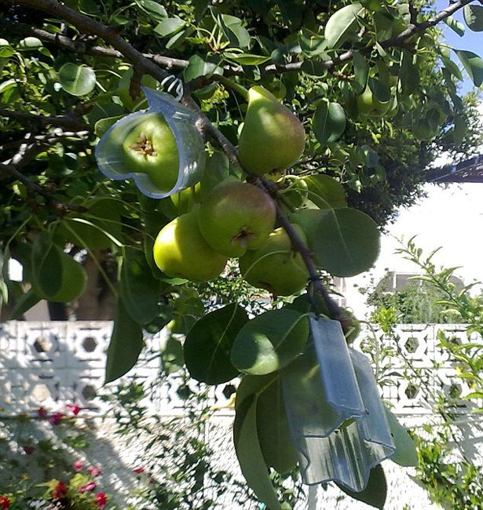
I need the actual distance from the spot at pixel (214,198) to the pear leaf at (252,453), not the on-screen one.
0.190 metres.
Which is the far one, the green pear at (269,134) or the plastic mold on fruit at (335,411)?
The green pear.
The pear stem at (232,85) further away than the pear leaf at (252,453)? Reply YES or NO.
YES.
